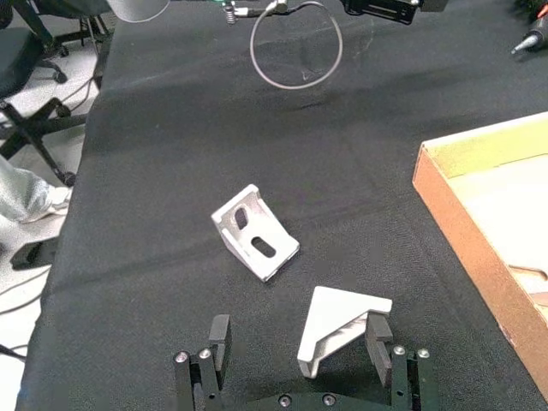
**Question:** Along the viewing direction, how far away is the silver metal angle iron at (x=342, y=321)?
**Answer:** ~16.5 centimeters

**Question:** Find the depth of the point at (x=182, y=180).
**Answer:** ~29.3 centimeters

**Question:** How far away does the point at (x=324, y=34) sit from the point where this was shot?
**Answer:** ~41.1 centimeters

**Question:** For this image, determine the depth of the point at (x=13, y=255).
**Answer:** ~120.7 centimeters

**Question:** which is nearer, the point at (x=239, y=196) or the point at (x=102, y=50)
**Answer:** The point at (x=239, y=196)

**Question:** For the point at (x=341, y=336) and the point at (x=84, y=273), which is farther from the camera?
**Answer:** The point at (x=84, y=273)

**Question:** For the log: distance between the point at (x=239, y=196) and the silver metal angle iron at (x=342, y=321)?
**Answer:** ~9.9 centimeters

